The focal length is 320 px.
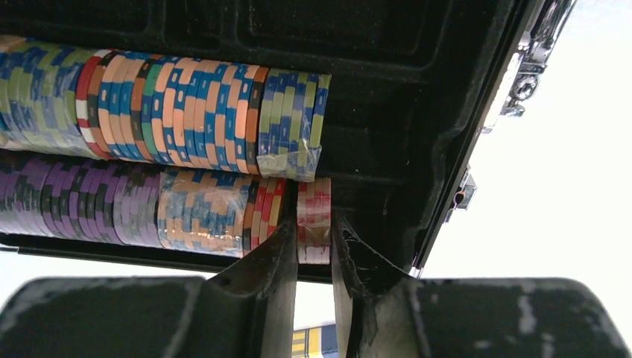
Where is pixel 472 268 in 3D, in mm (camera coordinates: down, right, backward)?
(56, 98, -202)

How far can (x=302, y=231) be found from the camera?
0.127 m

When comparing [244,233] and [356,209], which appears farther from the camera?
[356,209]

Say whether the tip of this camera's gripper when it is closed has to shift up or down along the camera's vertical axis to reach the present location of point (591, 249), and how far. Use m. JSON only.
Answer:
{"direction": "down", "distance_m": 0.024}

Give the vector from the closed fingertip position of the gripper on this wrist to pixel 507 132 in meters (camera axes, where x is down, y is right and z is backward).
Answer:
(-0.041, 0.092, -0.003)

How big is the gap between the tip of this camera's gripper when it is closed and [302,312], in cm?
11.1

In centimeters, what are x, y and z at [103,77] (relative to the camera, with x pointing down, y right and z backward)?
(-3.2, -6.8, -10.0)

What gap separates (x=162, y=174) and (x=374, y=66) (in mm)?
89

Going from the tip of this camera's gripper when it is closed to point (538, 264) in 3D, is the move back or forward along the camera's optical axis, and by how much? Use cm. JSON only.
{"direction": "forward", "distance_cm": 5.0}

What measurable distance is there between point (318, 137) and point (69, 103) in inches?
3.10

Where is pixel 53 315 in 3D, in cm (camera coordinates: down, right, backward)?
(1.4, -2.7, -3.2)

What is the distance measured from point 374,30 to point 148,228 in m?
0.115

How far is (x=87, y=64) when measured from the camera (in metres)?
0.101

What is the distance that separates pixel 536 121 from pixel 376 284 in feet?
0.431

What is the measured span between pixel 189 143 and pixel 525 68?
0.369 ft

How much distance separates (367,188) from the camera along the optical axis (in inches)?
5.74

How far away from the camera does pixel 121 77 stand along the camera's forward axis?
10.1 cm

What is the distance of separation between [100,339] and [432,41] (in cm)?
11.8

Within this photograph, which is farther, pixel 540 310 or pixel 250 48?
pixel 250 48

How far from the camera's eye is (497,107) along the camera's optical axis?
0.356 ft

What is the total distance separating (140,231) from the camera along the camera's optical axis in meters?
0.126

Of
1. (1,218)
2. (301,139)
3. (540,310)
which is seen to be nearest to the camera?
(540,310)

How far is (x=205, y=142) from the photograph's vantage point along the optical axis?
105 mm

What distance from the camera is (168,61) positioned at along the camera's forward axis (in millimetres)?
106

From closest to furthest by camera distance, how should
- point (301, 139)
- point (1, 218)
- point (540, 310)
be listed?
point (540, 310) < point (301, 139) < point (1, 218)

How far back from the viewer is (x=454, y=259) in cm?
19.8

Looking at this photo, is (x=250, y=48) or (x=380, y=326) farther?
(x=250, y=48)
